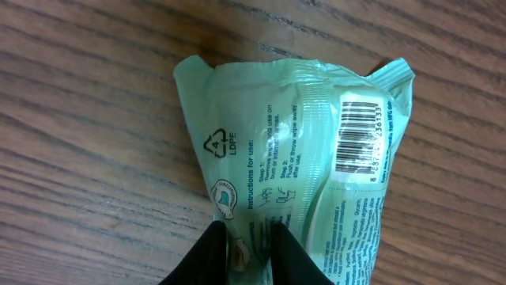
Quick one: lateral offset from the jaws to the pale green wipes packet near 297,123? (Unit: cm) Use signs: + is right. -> +1.5
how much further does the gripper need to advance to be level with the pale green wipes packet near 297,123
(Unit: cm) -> 0.5
